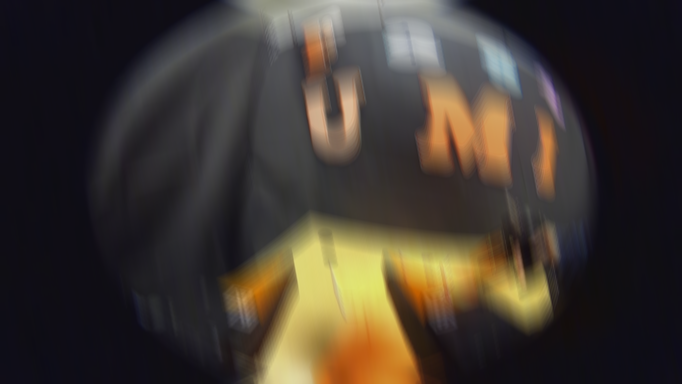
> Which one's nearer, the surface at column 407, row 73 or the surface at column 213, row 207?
the surface at column 407, row 73
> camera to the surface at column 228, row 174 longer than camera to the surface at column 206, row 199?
yes
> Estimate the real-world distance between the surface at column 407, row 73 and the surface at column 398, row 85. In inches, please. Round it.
3 inches
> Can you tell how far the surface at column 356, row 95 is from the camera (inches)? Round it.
22 inches
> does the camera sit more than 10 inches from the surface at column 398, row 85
yes
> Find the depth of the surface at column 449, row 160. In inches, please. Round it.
20 inches
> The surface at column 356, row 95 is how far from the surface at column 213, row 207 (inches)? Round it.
32 inches
